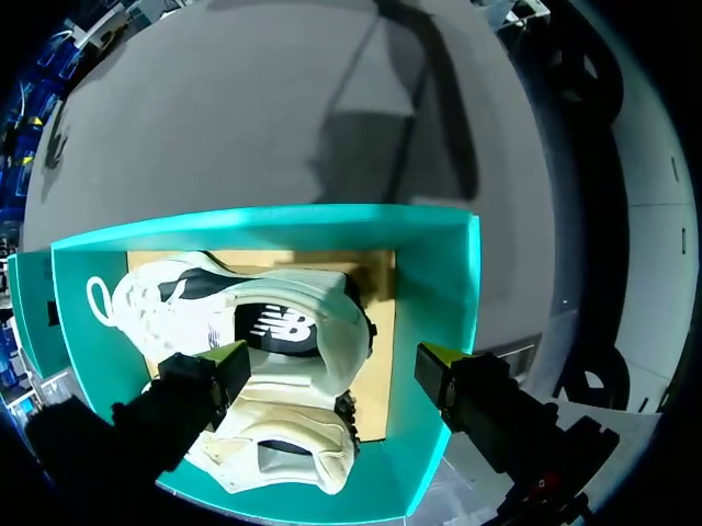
Depth-wise, of the spot at pixel x=370, y=224 and the spot at pixel x=519, y=269, the nearer is the spot at pixel x=370, y=224.
Depth-wise, of the spot at pixel x=222, y=109 and the spot at pixel x=149, y=273, the nearer is the spot at pixel x=149, y=273.
The spot at pixel x=293, y=448 is at a depth of 19 cm.
The picture puts the spot at pixel x=328, y=267 at a depth of 23 cm.
The range from the camera to the spot at pixel x=395, y=400 is 22 cm.
